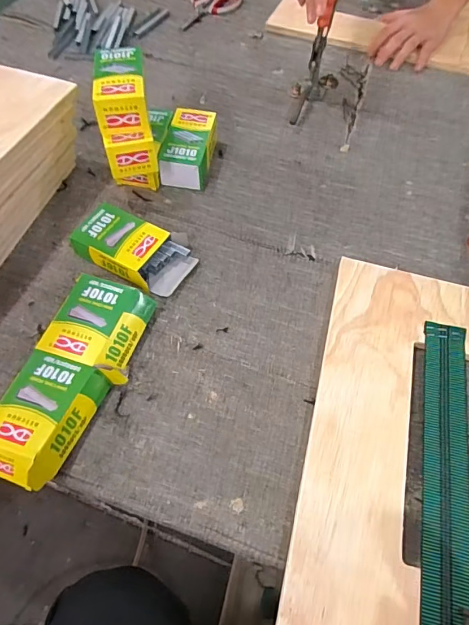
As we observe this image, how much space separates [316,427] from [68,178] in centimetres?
50.7

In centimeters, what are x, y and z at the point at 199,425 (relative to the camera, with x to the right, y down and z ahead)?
(-3.8, 12.2, 48.8)

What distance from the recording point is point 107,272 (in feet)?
1.945

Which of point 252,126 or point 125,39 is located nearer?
point 252,126

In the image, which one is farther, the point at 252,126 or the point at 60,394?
the point at 252,126

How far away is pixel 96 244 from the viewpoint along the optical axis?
57.3cm

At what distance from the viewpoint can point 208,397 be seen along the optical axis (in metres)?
0.503

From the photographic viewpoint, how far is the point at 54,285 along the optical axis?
57.9 cm

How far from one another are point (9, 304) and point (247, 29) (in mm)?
734

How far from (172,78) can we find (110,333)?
551 mm

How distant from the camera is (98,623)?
0.413 m

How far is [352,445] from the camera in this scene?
0.466 metres

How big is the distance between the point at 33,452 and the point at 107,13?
883mm

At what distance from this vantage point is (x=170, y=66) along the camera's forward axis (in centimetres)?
84.8

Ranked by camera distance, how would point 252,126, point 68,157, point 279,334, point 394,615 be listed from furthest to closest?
point 252,126
point 68,157
point 279,334
point 394,615

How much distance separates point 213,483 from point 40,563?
0.637 m

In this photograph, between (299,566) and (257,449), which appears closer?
(299,566)

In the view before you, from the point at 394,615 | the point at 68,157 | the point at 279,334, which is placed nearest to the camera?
the point at 394,615

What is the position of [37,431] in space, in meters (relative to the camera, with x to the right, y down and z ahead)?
(-0.192, 0.116, 0.440)

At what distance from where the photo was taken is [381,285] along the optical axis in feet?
1.871

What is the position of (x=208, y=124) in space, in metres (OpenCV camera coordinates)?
(-0.040, -0.284, 0.680)

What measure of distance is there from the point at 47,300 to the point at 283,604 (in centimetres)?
42.3

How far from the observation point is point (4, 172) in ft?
1.741
